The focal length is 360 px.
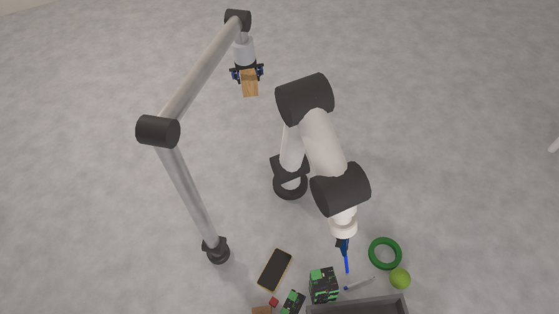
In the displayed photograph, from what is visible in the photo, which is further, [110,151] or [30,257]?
[110,151]

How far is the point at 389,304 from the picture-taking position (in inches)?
44.95

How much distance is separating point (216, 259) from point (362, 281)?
1.624 ft

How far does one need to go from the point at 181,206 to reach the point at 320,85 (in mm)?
805

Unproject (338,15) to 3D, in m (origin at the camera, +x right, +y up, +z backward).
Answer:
(0.341, 0.816, -2.052)

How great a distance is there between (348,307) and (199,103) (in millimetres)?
1110

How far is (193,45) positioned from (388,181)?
1278mm

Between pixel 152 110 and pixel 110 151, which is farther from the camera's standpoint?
pixel 152 110

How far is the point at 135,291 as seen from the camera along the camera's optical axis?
120.3cm

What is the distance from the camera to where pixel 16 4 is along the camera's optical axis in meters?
2.188

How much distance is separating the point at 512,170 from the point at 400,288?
2.321 feet

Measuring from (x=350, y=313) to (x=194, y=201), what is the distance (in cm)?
63.0

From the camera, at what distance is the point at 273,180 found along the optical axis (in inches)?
54.79

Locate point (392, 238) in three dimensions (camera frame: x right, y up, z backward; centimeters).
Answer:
(40.3, -29.2, -127.2)

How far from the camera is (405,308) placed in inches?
41.99

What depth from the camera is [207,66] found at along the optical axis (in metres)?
0.849

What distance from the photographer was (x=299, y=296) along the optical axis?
1.171 meters

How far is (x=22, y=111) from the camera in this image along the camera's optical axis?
1.716 meters

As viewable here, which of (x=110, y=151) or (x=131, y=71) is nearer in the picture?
(x=110, y=151)

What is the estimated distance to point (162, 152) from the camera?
0.729 meters

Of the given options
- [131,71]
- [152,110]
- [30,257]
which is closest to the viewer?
[30,257]

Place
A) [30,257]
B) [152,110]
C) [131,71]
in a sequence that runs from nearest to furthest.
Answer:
1. [30,257]
2. [152,110]
3. [131,71]

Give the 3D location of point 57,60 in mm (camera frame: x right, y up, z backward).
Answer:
(-1206, 522, -1926)
